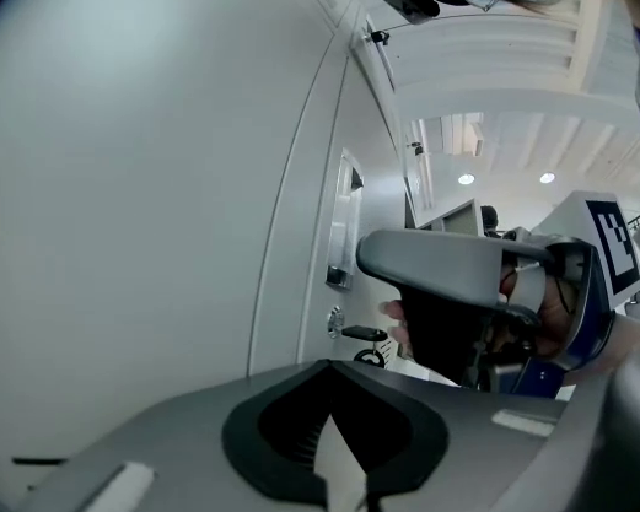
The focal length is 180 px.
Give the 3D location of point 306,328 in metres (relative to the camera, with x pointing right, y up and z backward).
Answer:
(-0.008, -0.040, -0.097)

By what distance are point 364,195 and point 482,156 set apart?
6269 mm

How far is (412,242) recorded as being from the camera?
83mm

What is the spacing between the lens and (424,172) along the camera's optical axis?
4810mm

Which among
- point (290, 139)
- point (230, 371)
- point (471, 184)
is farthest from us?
point (471, 184)

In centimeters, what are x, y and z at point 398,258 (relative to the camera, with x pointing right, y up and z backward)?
(3.8, -0.1, -8.6)

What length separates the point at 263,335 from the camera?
7.4 centimetres

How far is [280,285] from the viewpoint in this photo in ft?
0.27

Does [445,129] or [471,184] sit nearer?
[445,129]

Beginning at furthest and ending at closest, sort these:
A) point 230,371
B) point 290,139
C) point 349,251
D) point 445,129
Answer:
point 445,129 → point 349,251 → point 290,139 → point 230,371

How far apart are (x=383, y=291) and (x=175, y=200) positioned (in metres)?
0.22

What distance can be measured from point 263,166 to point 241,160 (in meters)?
0.01

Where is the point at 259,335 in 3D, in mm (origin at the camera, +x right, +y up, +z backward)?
(-26, -33, -72)

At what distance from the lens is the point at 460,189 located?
4903 mm

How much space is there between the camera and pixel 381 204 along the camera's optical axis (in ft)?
0.72

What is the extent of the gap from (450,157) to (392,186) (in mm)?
5835

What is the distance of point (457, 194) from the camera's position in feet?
16.62

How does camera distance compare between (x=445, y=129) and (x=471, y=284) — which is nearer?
(x=471, y=284)

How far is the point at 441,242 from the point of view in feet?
0.24

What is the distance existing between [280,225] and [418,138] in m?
5.36

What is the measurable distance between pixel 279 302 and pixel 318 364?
0.05 metres

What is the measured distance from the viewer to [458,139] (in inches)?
143.77
